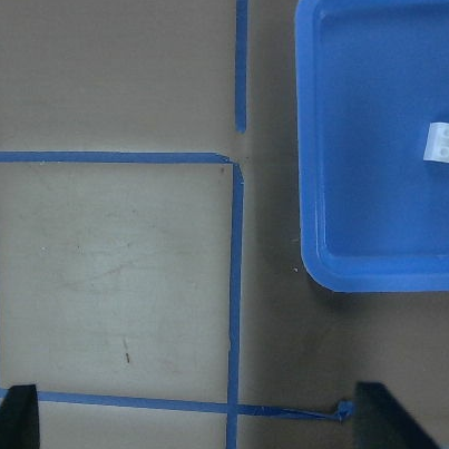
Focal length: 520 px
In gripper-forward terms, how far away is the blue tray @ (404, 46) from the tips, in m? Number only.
0.303
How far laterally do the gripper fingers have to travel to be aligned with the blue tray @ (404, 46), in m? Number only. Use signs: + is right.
+0.196
